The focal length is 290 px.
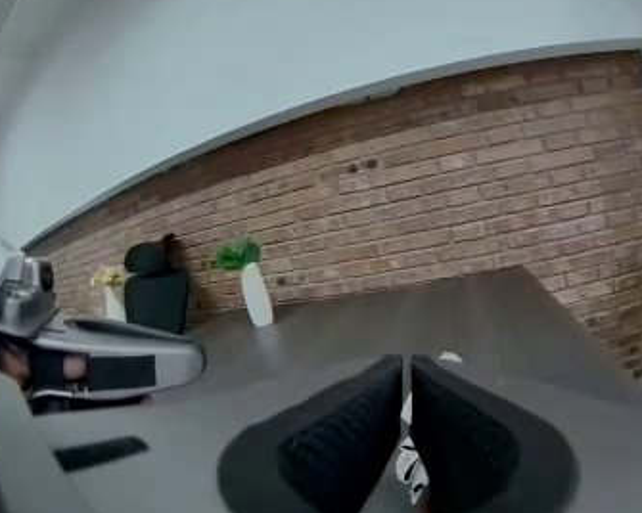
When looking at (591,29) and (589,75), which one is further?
(589,75)

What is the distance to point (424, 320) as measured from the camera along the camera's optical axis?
2.213 feet

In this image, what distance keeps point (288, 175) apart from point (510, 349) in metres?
0.955

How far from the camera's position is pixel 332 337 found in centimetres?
74.9

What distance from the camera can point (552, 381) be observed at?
315 millimetres

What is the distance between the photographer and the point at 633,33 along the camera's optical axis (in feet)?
1.252

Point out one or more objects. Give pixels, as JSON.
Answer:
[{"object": "umbrella", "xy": [443, 358]}]

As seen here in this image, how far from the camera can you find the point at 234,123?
101.6 cm

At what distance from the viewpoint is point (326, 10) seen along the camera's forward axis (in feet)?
2.604

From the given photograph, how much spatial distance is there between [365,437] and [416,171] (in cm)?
94.2

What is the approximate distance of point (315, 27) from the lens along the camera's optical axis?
2.697ft

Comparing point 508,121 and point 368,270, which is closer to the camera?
point 508,121

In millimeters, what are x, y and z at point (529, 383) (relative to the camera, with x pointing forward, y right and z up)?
(334, 285, -197)

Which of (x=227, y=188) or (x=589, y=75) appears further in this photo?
(x=227, y=188)

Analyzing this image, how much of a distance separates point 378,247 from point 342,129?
1.486 ft

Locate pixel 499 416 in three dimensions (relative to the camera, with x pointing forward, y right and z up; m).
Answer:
(0.060, 0.042, -0.042)

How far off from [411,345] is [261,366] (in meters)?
0.355

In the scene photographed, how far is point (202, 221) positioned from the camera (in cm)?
135.3
